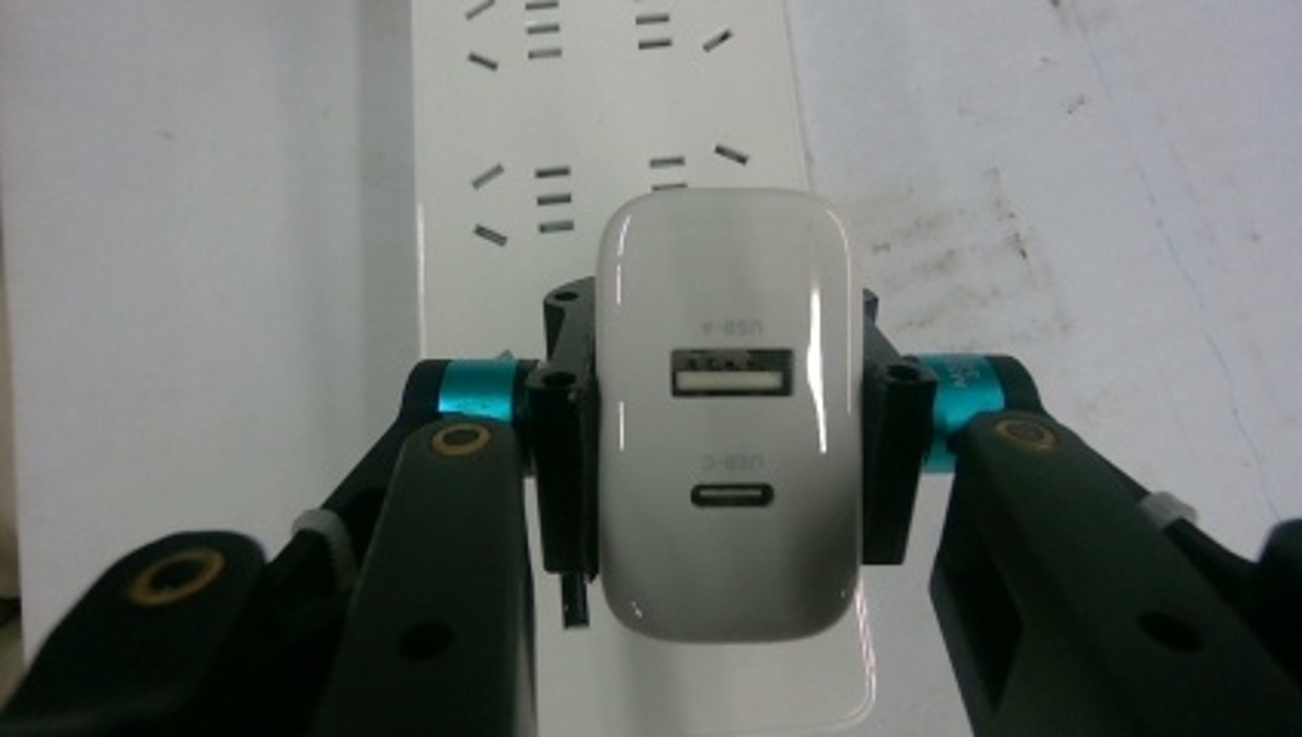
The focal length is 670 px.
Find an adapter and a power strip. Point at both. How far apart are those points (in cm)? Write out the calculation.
Adapter: at (729, 317), depth: about 8.8 cm
Power strip: at (594, 102), depth: about 14.9 cm
Difference across the image: about 5.8 cm
Depth difference = 14.9 - 8.8 = 6.1 cm
Distance = sqrt(difference across the image^2 + depth difference^2) = sqrt(5.8^2 + 6.1^2) = 8.4 cm
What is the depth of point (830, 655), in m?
0.128
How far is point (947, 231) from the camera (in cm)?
17.4
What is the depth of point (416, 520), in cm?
6.3
